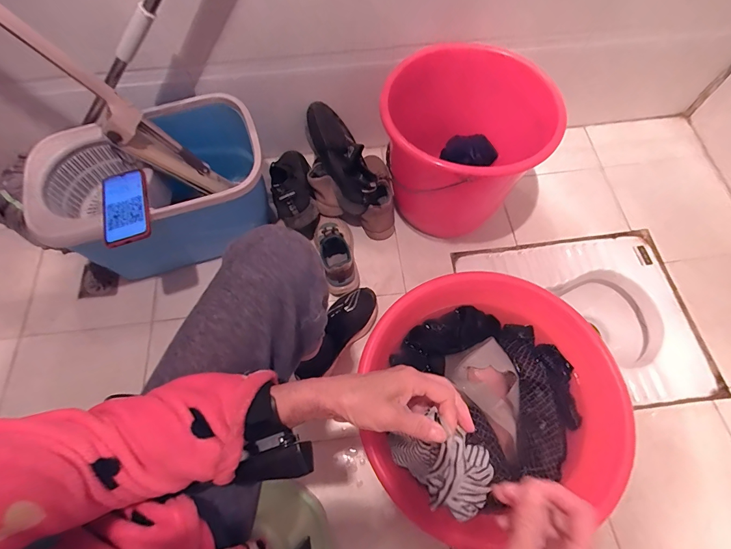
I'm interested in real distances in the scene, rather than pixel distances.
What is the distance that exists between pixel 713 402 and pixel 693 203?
0.532 m

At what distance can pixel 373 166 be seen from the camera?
1097mm

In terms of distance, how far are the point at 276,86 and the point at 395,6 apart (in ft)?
1.100

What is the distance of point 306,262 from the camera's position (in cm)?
40.5

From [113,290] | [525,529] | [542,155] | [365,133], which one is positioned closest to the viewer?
[525,529]

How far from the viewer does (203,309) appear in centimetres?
39.4

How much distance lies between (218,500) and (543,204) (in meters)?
1.014

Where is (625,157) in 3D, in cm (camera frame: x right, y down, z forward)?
(77.5, -34.9, 110.8)

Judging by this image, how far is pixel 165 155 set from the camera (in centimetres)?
78.2

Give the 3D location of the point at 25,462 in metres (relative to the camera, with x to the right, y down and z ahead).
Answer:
(-0.226, 0.125, 0.248)

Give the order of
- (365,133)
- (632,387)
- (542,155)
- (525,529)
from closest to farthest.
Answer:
(525,529) → (542,155) → (632,387) → (365,133)

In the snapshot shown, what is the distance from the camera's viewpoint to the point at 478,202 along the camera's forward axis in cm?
90.8

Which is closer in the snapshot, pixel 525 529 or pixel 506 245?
pixel 525 529

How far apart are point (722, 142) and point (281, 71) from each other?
123.7 centimetres

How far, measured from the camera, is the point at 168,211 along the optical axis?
28.00 inches

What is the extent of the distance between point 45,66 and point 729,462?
5.291ft

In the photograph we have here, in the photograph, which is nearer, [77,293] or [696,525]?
[696,525]

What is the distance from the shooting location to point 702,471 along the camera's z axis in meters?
0.771

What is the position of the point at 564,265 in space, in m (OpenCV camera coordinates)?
(0.518, -0.023, 0.968)

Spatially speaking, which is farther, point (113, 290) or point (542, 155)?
point (113, 290)

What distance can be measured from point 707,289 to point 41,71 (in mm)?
1583

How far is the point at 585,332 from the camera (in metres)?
0.752

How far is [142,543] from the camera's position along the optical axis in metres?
0.335
